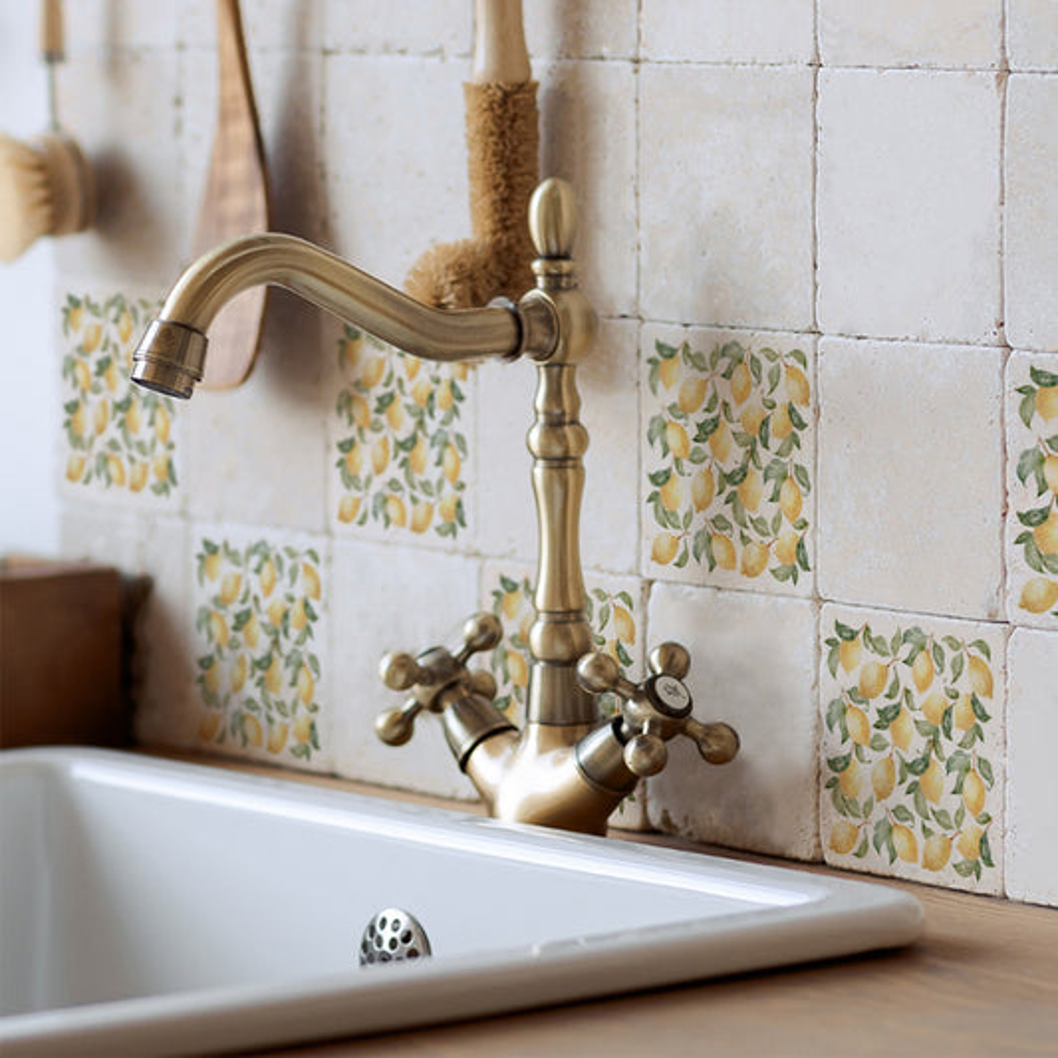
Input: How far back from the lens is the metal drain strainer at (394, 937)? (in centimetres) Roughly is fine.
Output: The depth is 146 centimetres.
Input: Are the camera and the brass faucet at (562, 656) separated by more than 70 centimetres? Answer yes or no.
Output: yes
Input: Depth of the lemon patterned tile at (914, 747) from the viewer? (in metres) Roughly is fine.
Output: I'd estimate 1.45 metres.
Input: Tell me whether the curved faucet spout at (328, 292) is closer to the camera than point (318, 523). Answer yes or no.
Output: yes
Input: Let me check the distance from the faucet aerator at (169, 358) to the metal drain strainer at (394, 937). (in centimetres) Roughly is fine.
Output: Roughly 28 centimetres in a straight line.
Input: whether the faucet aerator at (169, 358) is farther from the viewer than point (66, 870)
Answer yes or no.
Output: no
